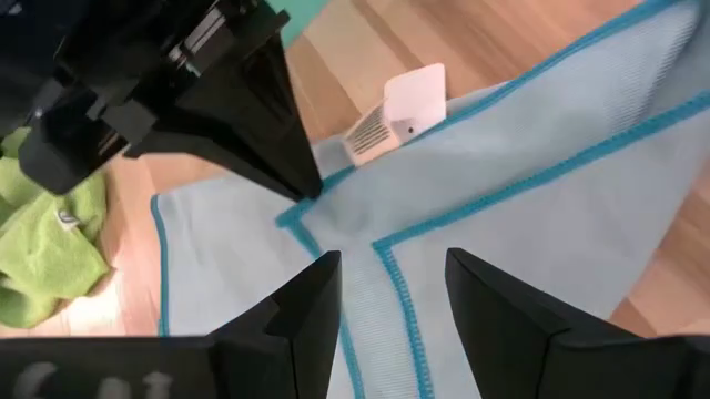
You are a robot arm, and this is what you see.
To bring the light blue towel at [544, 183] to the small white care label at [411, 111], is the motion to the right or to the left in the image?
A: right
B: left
B
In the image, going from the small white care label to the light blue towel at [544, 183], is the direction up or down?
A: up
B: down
B
